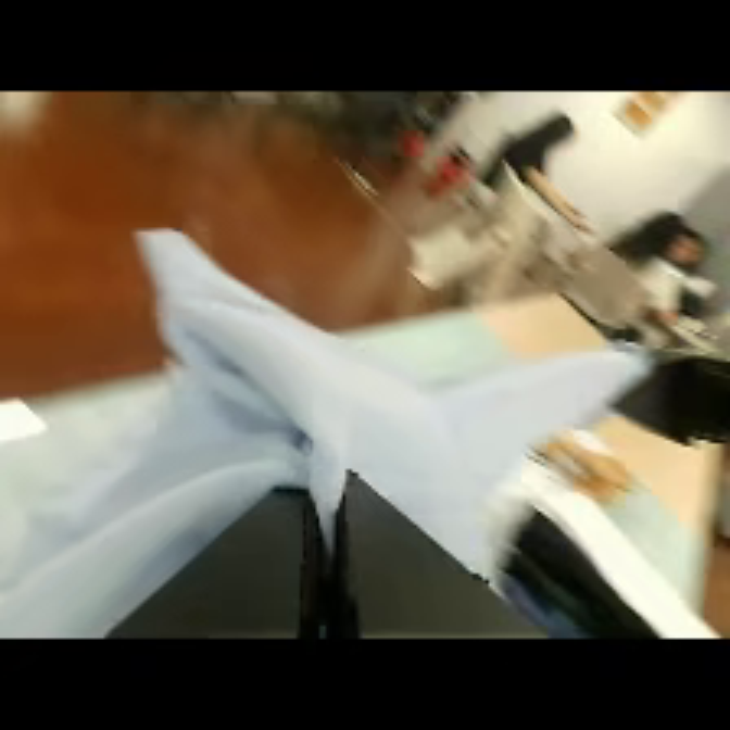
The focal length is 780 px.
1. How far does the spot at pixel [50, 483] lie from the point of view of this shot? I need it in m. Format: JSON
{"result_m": 0.80}
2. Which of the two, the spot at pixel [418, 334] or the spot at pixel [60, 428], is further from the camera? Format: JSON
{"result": "spot at pixel [418, 334]"}
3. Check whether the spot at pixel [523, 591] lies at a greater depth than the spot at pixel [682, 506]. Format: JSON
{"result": false}
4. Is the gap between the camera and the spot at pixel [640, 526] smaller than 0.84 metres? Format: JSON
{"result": false}
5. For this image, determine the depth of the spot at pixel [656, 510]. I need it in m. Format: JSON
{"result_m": 1.94}
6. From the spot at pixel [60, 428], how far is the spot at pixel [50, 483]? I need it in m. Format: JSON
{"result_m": 0.08}
